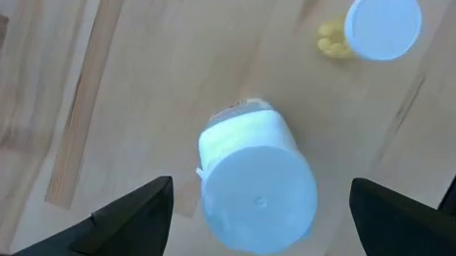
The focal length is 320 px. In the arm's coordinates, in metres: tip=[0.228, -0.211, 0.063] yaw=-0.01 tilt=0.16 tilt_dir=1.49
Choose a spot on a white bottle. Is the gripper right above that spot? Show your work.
White bottle: pixel (255, 191)
Where the gripper would land: (269, 193)
Gap right in the image ~ -0.006 m
Gap up in the image ~ 0.005 m
Image right, in the arm's axes = (cos(yaw), sin(yaw)) = (cos(-0.01), sin(-0.01)) = (1.000, -0.010)
Image up, in the arm's axes = (-sin(yaw), cos(yaw)) = (0.010, 1.000)
Move = gap right * image right + gap up * image up = -0.006 * (1.000, -0.010) + 0.005 * (0.010, 1.000) = (-0.006, 0.005) m
Goal = tip + move = (0.228, -0.211) + (-0.006, 0.005) = (0.222, -0.206) m
Distance to move = sqrt((-0.006)**2 + 0.005**2) = 0.008 m
Lined up (within 0.02 m)? 0.008 < 0.02, so yes
